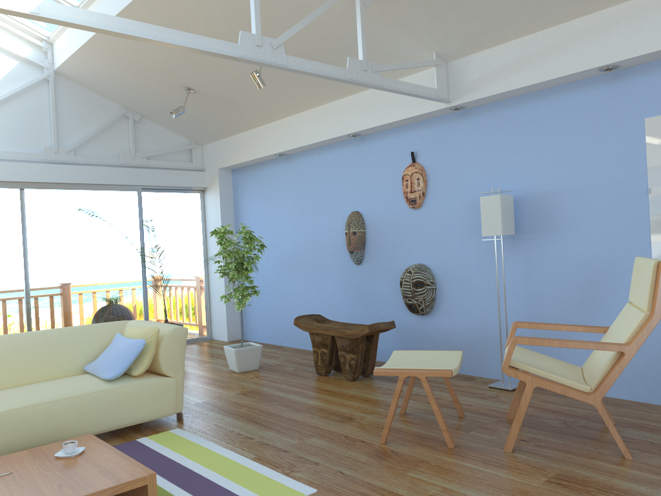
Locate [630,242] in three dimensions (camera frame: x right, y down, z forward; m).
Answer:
(1.98, -0.04, 3.78)

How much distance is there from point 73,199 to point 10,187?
0.64m

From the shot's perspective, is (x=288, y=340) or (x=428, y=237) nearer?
(x=428, y=237)

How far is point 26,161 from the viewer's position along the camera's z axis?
614cm

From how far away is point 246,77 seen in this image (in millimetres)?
5532

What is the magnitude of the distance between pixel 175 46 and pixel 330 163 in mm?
3075

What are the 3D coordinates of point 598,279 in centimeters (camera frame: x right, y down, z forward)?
(185, 22, 395)

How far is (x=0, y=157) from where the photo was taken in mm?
5960

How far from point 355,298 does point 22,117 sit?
13.3 ft

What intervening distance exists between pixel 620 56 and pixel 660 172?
2.52ft

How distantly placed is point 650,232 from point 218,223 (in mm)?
5052

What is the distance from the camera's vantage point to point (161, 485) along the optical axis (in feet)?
9.18

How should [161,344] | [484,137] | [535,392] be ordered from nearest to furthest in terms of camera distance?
[161,344] < [535,392] < [484,137]

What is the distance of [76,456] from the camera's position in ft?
8.89

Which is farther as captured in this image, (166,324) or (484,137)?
(484,137)

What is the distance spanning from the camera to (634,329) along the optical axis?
2883mm

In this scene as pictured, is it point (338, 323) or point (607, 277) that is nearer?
point (607, 277)

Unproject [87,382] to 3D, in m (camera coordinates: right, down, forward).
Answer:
(-1.54, 0.85, 3.62)

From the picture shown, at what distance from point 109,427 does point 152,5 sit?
3.33 meters

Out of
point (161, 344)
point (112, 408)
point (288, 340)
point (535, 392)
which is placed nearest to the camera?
point (112, 408)

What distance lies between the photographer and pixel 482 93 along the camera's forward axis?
171 inches

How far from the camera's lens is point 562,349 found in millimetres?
4165

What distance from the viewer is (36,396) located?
3.36m
